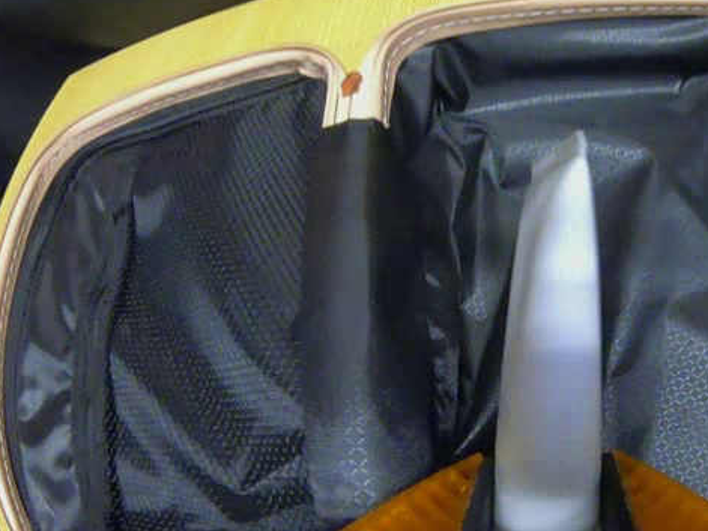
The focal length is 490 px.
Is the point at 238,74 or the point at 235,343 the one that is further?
the point at 238,74

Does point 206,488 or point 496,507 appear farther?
point 206,488

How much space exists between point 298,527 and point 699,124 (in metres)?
0.282

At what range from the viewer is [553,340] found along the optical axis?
129 millimetres

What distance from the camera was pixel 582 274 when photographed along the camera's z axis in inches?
5.44

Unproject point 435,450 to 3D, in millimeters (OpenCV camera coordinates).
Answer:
(23, 71, 152)

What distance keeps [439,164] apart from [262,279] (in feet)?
0.331

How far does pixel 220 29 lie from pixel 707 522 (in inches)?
20.20

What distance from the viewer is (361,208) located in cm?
17.5

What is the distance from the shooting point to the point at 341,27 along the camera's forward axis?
13.48 inches

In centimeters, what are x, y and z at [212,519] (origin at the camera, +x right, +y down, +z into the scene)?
(-6.9, 11.0, 16.6)

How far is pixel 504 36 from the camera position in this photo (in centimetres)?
20.8

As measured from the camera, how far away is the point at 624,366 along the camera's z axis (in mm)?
163

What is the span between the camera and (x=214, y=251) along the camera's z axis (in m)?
0.218

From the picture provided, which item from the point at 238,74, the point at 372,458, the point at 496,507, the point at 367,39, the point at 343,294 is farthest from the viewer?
the point at 367,39

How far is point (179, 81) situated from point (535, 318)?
0.811ft

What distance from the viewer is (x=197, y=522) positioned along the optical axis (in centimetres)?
16.8

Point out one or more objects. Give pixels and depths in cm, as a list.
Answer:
- white tube (552, 346): 12.8 cm
